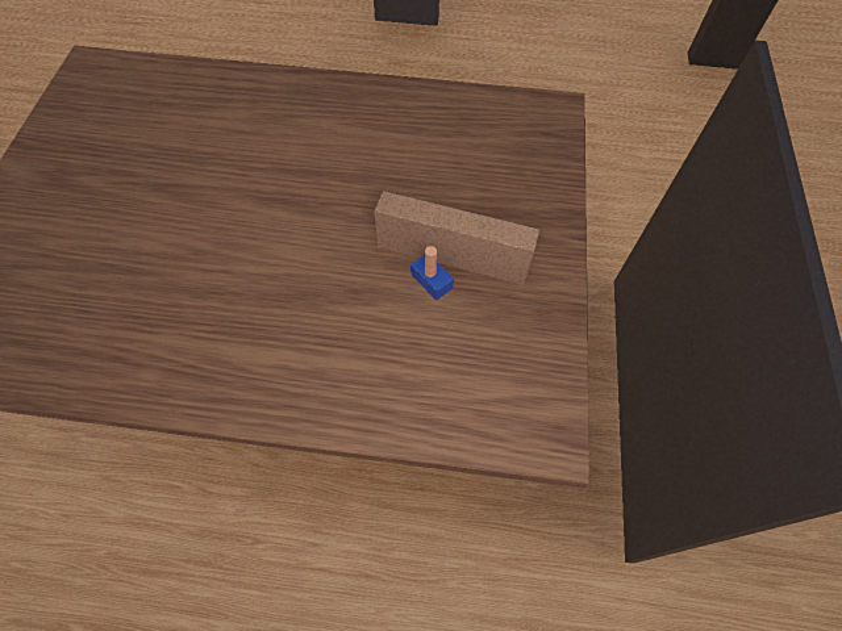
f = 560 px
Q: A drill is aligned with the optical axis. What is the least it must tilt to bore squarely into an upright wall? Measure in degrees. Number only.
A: 62
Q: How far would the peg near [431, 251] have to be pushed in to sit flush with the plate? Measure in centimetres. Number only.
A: 5.8
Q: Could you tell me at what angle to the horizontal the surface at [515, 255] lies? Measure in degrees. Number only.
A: 90
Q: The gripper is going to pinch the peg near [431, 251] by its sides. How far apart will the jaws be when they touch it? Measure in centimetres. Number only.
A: 1.7
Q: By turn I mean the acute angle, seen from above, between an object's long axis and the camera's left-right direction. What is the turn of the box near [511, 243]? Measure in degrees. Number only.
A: 17
